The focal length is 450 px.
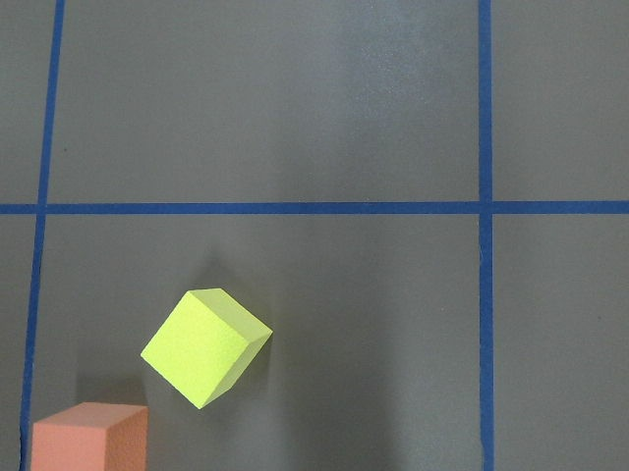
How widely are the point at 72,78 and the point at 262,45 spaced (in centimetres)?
19.1

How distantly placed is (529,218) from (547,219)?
1.4cm

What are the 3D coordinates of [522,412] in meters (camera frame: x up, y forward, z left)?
(-0.137, 0.344, -0.158)

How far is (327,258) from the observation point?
0.38 metres

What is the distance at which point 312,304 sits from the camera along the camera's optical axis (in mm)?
378

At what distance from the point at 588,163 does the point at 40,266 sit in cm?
48.2

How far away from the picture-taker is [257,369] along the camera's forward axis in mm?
381

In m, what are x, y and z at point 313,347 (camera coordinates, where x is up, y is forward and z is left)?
(-0.095, 0.375, 0.001)

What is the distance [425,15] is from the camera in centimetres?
38.2

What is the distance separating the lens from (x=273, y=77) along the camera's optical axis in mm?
400

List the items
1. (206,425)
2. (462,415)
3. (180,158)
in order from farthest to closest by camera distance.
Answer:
1. (180,158)
2. (206,425)
3. (462,415)

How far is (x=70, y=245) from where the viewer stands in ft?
1.38

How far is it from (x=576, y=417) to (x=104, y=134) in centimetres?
46.3

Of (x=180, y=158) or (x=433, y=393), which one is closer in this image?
(x=433, y=393)

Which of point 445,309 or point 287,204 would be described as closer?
point 445,309

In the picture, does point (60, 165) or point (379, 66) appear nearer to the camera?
point (379, 66)

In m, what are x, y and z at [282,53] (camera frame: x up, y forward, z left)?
(0.160, 0.401, 0.028)

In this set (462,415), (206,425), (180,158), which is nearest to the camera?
(462,415)

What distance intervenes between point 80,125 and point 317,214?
0.806 ft

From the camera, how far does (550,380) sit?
34.3 cm

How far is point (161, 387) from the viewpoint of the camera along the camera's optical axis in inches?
15.50

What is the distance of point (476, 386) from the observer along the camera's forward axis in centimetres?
35.1

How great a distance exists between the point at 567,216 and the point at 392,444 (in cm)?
22.5
